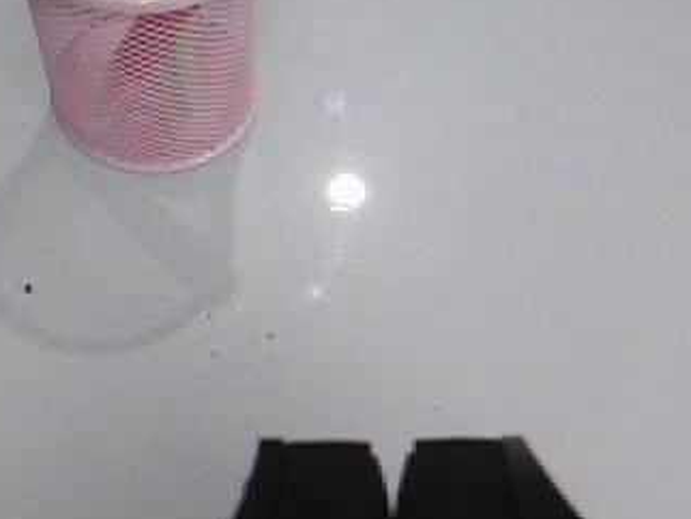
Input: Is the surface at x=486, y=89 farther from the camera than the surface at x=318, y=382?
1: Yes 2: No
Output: 1
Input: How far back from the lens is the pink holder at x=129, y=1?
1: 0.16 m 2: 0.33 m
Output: 2
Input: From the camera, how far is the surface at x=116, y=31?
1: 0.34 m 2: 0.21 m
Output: 1
